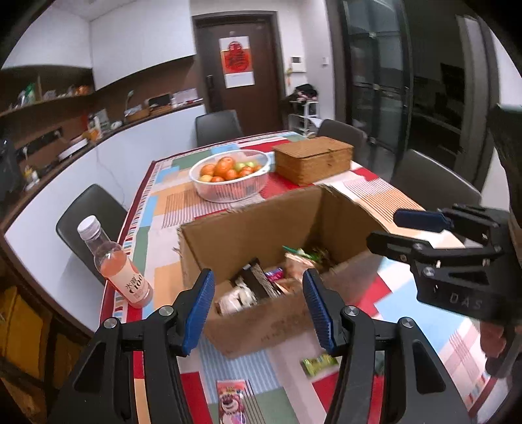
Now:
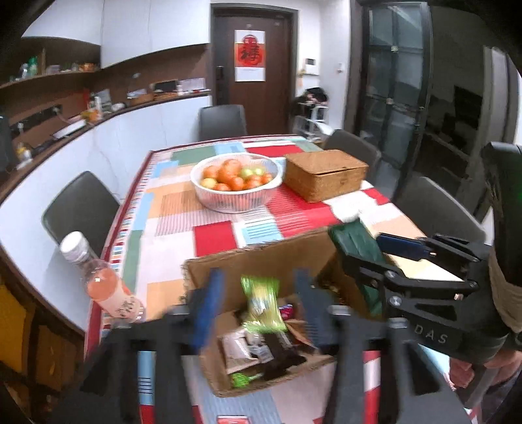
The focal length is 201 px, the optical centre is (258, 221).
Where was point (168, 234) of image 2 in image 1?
[173, 225]
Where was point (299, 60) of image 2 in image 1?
[285, 60]
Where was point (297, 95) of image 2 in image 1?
[287, 93]
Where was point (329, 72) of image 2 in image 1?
[315, 68]
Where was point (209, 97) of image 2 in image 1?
[203, 106]
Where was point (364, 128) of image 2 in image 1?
[355, 117]
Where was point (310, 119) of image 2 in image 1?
[303, 116]
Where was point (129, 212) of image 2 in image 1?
[136, 213]
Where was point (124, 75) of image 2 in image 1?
[119, 94]
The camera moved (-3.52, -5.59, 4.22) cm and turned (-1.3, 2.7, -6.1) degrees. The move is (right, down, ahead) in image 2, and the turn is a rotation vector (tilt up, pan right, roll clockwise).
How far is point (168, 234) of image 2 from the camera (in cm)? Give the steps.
Match in image 1: (173, 225)
Lens distortion: too large to triangulate
Depth by eye ≈ 45.5 cm
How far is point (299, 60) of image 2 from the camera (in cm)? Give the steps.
Match in image 1: (285, 60)
Lens distortion: too large to triangulate
Depth by eye ≈ 167.9 cm
